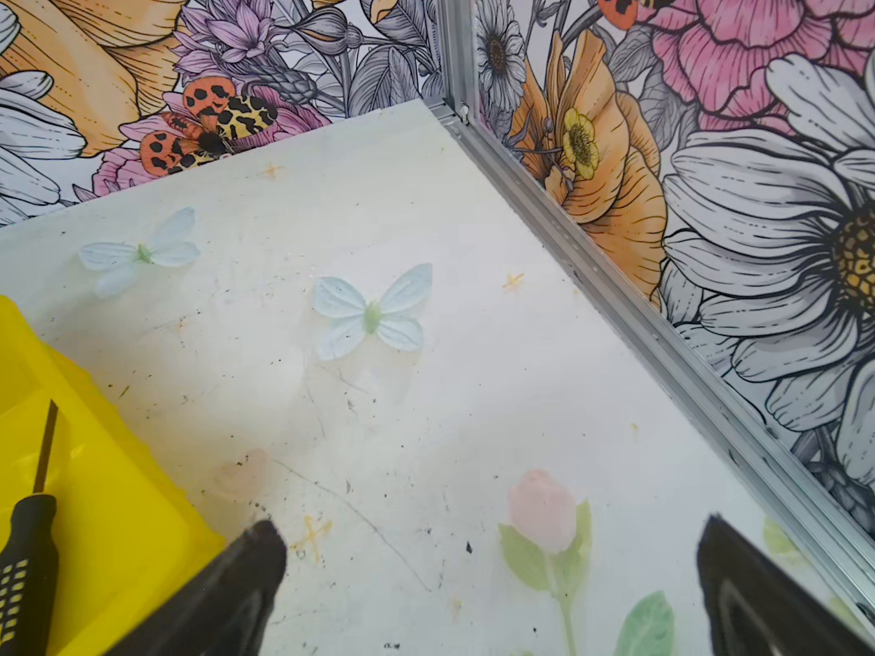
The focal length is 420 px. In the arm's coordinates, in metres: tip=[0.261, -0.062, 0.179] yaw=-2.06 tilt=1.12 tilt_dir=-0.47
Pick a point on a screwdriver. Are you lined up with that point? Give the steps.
Screwdriver: at (21, 560)
Going straight down, the gripper lands at: (494, 601)
Error right in the picture ≈ -0.264 m
Error up in the picture ≈ 0.017 m
Picture right, in the arm's axes = (cos(yaw), sin(yaw)) = (cos(-2.06), sin(-2.06)) = (-0.470, -0.883)
Picture up, in the arm's axes = (-sin(yaw), cos(yaw)) = (0.883, -0.470)
Move = error right * picture right + error up * picture up = -0.264 * (-0.470, -0.883) + 0.017 * (0.883, -0.470) = (0.139, 0.225) m
New position = tip + move = (0.261, -0.062) + (0.139, 0.225) = (0.400, 0.163) m
Length of the move = sqrt(0.139^2 + 0.225^2) = 0.264 m
Lined up (within 0.02 m)? 0.264 >= 0.02, so no
